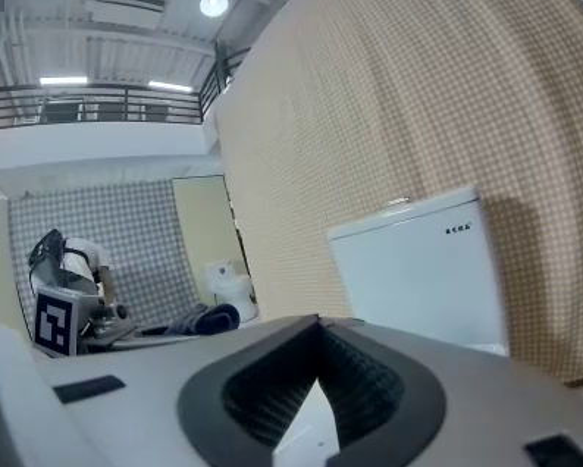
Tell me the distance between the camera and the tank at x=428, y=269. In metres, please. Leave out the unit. 0.38
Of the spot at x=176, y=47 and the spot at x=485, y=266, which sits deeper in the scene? spot at x=176, y=47
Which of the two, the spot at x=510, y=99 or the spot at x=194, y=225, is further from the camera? spot at x=194, y=225
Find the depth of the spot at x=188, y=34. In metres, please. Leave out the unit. 3.96
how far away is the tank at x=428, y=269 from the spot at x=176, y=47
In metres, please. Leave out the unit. 6.52
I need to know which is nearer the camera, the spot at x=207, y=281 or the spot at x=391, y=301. spot at x=391, y=301
